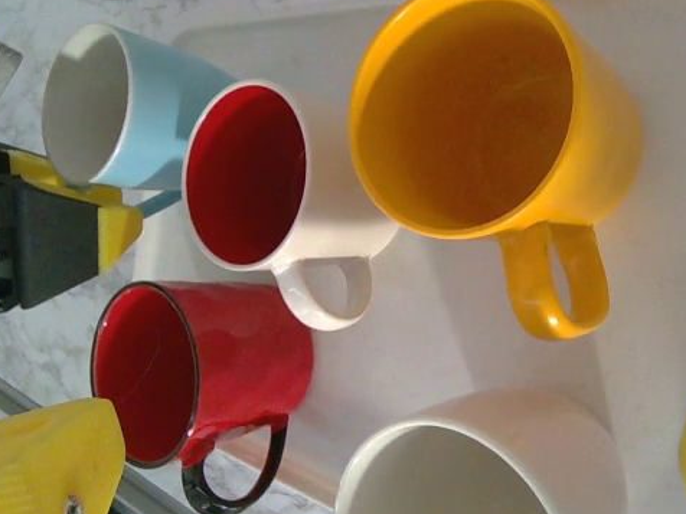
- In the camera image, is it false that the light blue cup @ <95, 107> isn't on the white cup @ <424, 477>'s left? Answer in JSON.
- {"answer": "yes"}
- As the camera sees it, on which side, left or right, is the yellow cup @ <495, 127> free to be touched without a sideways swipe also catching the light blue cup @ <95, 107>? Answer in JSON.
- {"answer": "right"}
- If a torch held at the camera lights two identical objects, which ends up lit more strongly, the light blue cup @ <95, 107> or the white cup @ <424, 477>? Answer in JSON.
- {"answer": "the white cup"}
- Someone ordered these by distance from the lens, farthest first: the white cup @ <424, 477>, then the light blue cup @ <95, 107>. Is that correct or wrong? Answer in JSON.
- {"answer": "wrong"}
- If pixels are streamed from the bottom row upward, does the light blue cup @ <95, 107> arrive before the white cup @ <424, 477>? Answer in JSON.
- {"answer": "no"}
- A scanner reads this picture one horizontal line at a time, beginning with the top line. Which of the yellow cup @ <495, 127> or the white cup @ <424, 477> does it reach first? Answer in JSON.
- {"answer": "the yellow cup"}
